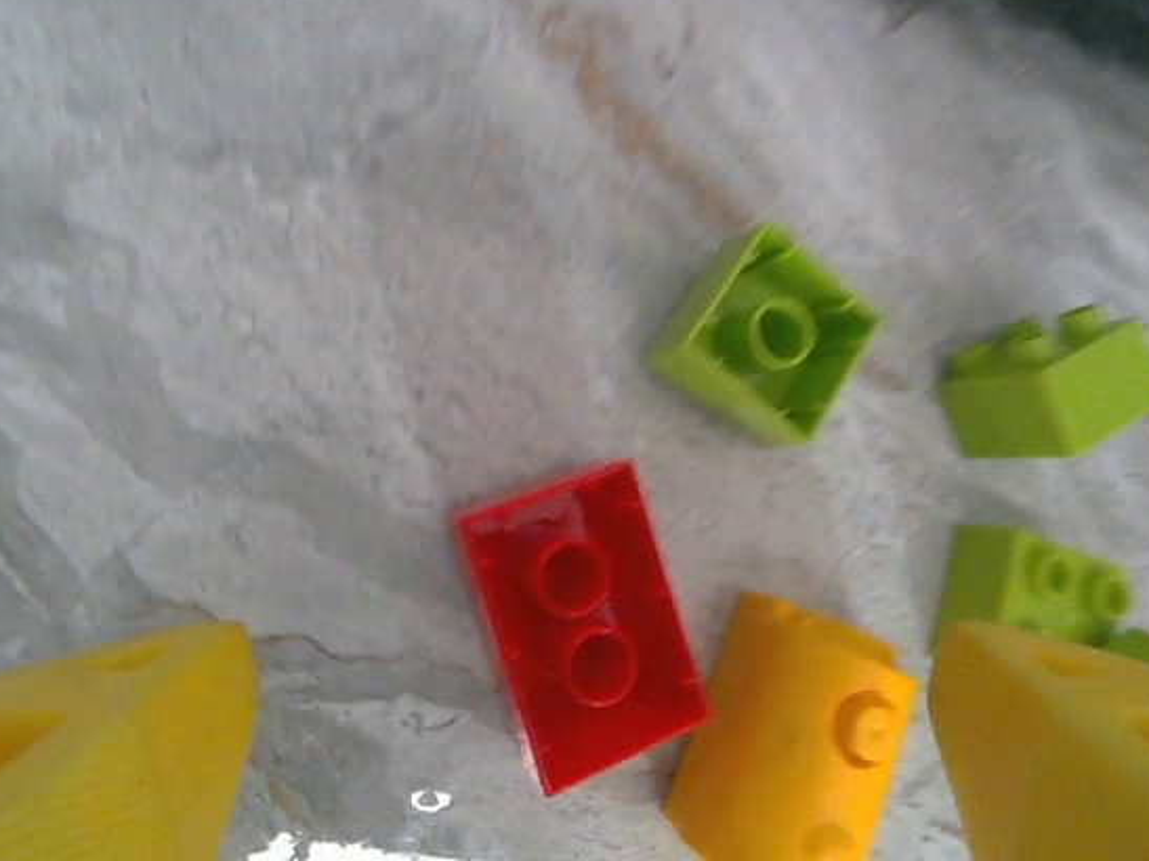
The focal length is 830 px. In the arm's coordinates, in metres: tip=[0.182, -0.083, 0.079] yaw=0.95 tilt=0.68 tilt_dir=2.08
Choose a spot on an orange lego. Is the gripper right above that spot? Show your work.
Orange lego: pixel (788, 771)
Where the gripper would land: (497, 609)
Offset right in the image ≈ 0.052 m
Offset up in the image ≈ -0.029 m
Image right, in the arm's axes = (cos(yaw), sin(yaw)) = (cos(0.95), sin(0.95)) = (0.582, 0.813)
Image up, in the arm's axes = (-sin(yaw), cos(yaw)) = (-0.813, 0.582)
Move = offset right × image right + offset up × image up = 0.052 × (0.582, 0.813) + (-0.029) × (-0.813, 0.582) = (0.054, 0.025) m
New position = tip + move = (0.182, -0.083) + (0.054, 0.025) = (0.236, -0.058) m
Length of the move = √(0.054² + 0.025²) = 0.060 m
Lined up (within 0.02 m)? 0.060 ≥ 0.02, so no
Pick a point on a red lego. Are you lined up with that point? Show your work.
Red lego: pixel (563, 557)
Where the gripper would land: (497, 609)
Offset right in the image ≈ 0.012 m
Offset up in the image ≈ 0.009 m
Image right, in the arm's axes = (cos(yaw), sin(yaw)) = (cos(0.95), sin(0.95)) = (0.582, 0.813)
Image up, in the arm's axes = (-sin(yaw), cos(yaw)) = (-0.813, 0.582)
Move = offset right × image right + offset up × image up = 0.012 × (0.582, 0.813) + 0.009 × (-0.813, 0.582) = (0.000, 0.015) m
New position = tip + move = (0.182, -0.083) + (0.000, 0.015) = (0.182, -0.068) m
Length of the move = √(0.000² + 0.015²) = 0.015 m
Lined up (within 0.02 m)? 0.015 < 0.02, so yes
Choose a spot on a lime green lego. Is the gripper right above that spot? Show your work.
Lime green lego: pixel (765, 341)
Where the gripper would land: (497, 609)
Offset right in the image ≈ 0.054 m
Offset up in the image ≈ 0.050 m
Image right, in the arm's axes = (cos(yaw), sin(yaw)) = (cos(0.95), sin(0.95)) = (0.582, 0.813)
Image up, in the arm's axes = (-sin(yaw), cos(yaw)) = (-0.813, 0.582)
Move = offset right × image right + offset up × image up = 0.054 × (0.582, 0.813) + 0.050 × (-0.813, 0.582) = (-0.009, 0.073) m
New position = tip + move = (0.182, -0.083) + (-0.009, 0.073) = (0.173, -0.010) m
Length of the move = √((-0.009)² + 0.073²) = 0.074 m
Lined up (within 0.02 m)? 0.074 ≥ 0.02, so no
